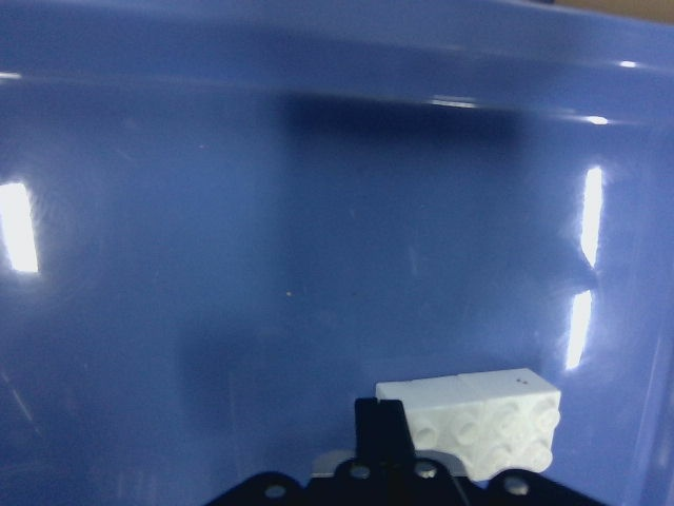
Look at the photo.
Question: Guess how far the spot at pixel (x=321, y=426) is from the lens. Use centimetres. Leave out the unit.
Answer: 16.7

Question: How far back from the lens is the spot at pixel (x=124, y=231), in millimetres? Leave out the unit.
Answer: 136

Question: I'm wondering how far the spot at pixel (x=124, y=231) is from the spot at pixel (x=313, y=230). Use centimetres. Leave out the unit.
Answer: 5.4

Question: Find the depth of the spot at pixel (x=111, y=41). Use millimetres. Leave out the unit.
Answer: 120

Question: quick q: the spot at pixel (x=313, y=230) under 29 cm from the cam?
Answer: yes

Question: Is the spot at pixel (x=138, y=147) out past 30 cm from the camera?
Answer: no

